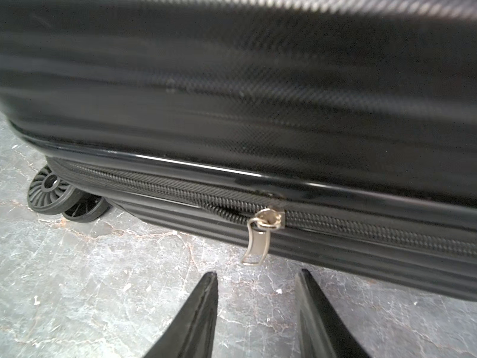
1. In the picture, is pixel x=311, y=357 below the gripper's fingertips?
yes
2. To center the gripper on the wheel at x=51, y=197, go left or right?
left
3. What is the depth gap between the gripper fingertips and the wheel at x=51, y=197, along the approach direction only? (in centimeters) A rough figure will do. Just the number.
9
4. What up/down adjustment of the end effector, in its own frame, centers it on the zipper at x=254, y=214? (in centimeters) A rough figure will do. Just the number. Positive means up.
3
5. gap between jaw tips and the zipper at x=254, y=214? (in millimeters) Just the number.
33
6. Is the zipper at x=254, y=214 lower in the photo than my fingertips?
no
